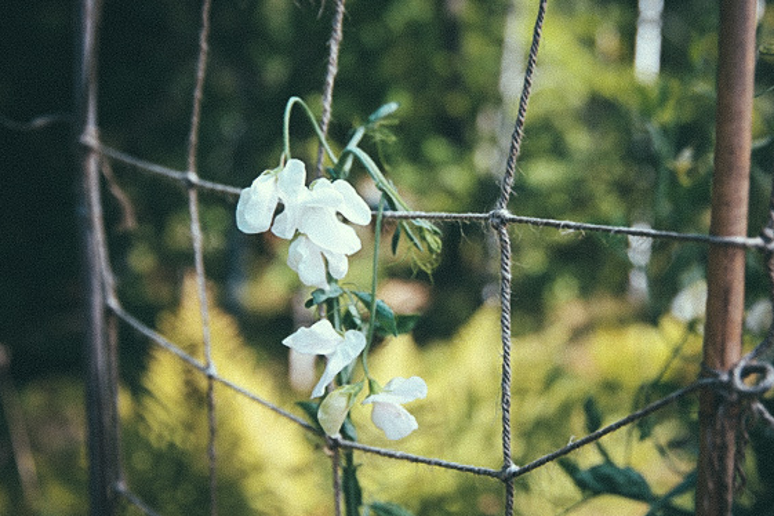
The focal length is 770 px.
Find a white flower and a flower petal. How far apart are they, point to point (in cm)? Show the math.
White flower: at (302, 207), depth: about 37.5 cm
Flower petal: at (400, 391), depth: about 38.7 cm
Gap in the image plane: about 10.3 cm
Depth gap = 38.7 - 37.5 = 1.2 cm
Total distance = sqrt(gap in the image plane^2 + depth gap^2) = sqrt(10.3^2 + 1.2^2) = 10.4 cm
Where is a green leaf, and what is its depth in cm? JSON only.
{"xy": [609, 480], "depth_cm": 51.4}
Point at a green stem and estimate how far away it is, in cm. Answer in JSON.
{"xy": [374, 283], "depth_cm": 39.4}
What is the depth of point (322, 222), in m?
0.378
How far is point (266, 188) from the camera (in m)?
0.377
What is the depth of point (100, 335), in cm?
66.1
